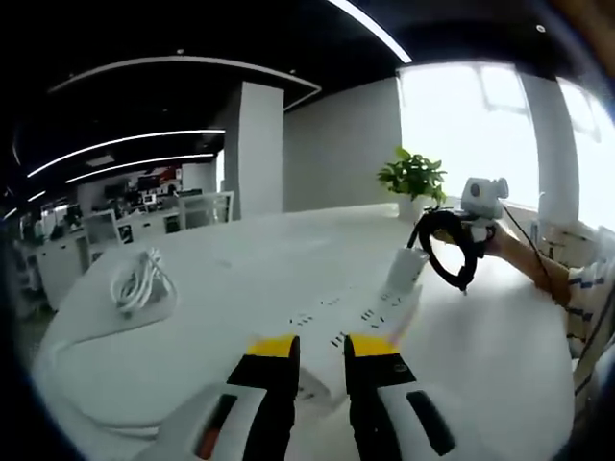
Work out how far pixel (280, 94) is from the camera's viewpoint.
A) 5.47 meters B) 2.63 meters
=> B
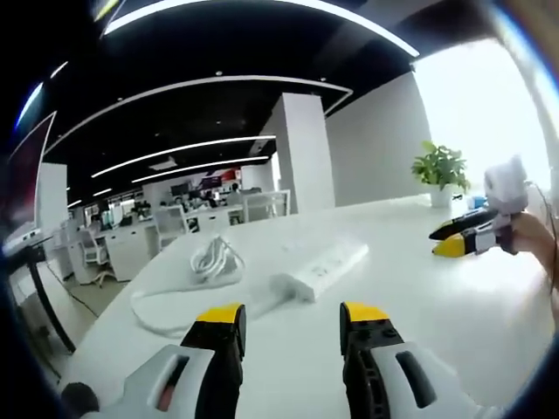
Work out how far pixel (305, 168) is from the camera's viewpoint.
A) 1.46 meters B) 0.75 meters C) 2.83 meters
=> C
